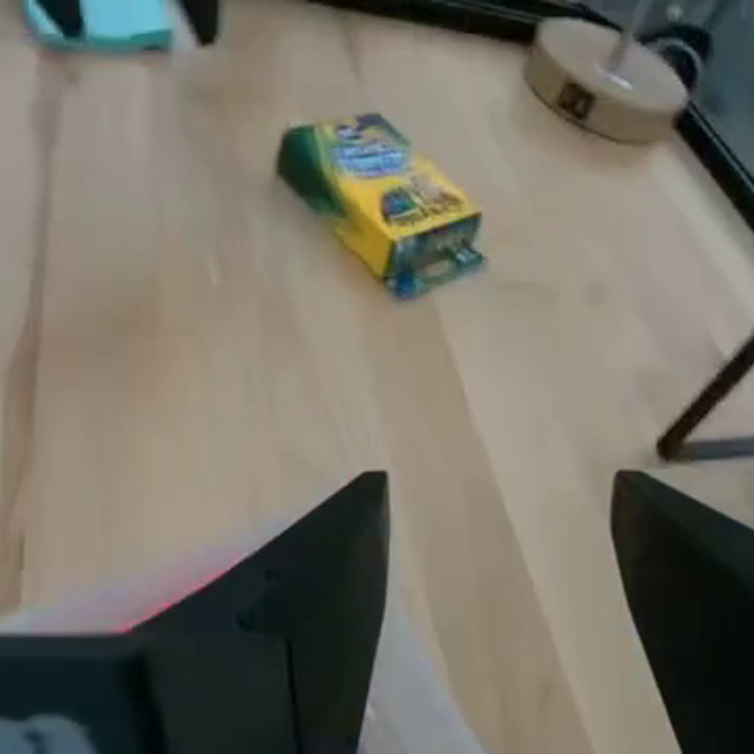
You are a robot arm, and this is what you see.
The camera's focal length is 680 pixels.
what correction lines the end effector up with the crayon box at column 386, row 200? horizontal and vertical
Give it in mm. Number only. Count left and up as positive. 37, 18
if the hand moves 670 mm straight ahead, does it still fall short of the crayon box at column 386, row 200 no
